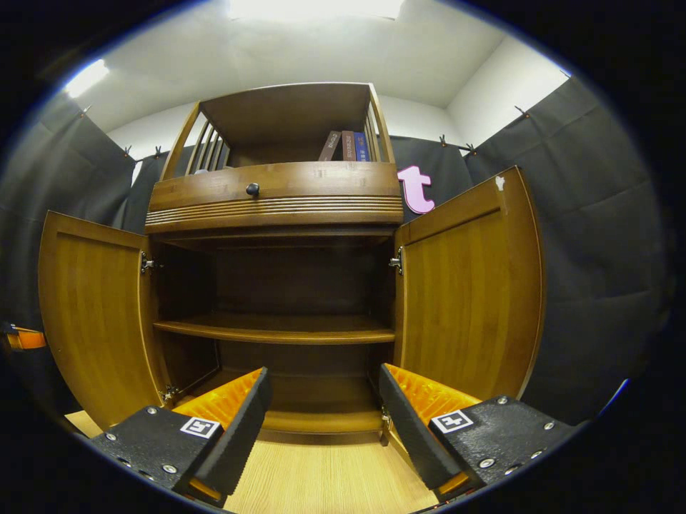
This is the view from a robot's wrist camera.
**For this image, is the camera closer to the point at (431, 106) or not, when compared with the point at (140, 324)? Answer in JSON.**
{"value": false}

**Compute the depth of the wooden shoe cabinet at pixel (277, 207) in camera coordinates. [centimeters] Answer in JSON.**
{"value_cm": 40.9}

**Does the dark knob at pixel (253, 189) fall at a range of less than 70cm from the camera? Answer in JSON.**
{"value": true}

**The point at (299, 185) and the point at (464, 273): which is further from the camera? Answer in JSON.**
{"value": "point at (299, 185)"}

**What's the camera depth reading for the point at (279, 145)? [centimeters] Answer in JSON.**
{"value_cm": 89.5}

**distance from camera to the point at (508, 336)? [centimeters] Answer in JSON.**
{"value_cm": 16.2}

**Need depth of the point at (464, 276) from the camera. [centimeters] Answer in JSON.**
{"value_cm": 24.8}

